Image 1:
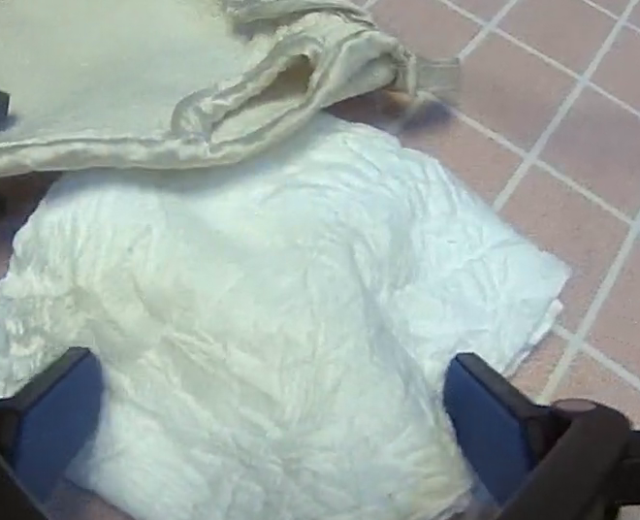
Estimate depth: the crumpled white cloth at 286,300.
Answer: 5.3 in
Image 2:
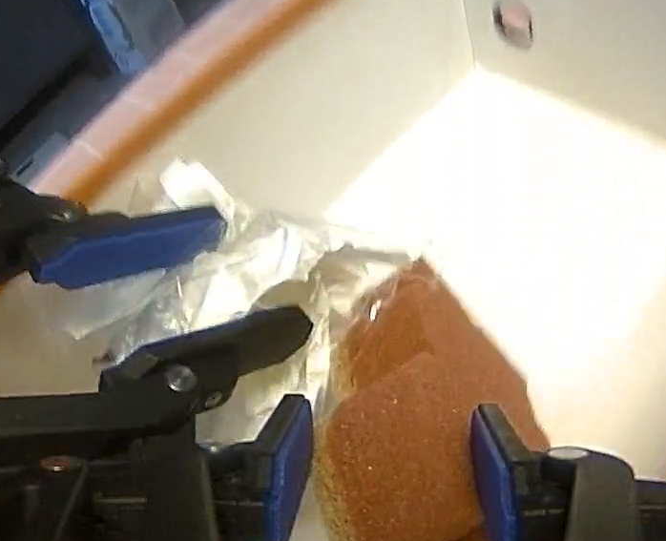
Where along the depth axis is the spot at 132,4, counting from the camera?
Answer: 62.7 in
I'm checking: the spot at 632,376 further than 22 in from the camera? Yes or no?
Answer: no
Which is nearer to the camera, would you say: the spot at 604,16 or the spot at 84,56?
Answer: the spot at 604,16
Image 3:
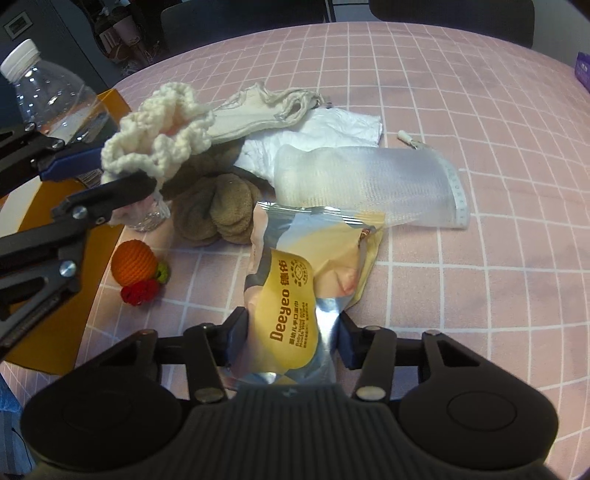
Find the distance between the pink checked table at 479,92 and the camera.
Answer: 10.0 in
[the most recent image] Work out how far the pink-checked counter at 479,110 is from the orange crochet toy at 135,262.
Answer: 15.3 in
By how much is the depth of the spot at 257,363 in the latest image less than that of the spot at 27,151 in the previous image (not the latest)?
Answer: 59.4 in
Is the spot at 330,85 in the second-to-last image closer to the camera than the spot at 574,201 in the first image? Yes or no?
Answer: no
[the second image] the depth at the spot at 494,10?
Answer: 13.2 in
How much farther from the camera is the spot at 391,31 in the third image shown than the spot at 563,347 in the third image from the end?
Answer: 7.3 in
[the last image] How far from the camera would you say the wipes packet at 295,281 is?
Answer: 5.0 in
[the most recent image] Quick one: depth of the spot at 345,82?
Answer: 11.9 in
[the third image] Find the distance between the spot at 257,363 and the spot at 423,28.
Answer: 23.1 in
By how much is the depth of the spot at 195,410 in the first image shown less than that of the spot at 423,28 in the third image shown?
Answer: 9.0 in
